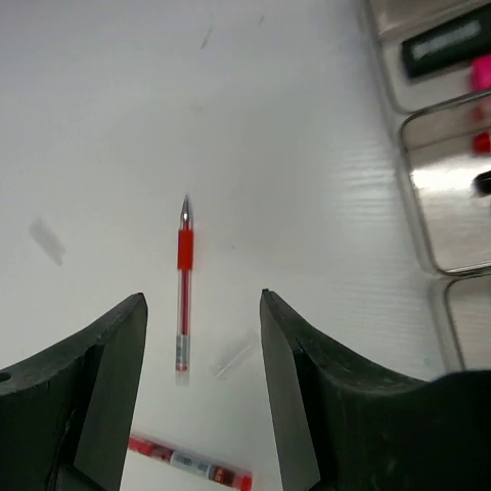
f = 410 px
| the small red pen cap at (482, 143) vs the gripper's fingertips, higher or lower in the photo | higher |
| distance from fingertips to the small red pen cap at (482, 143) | 0.188m |
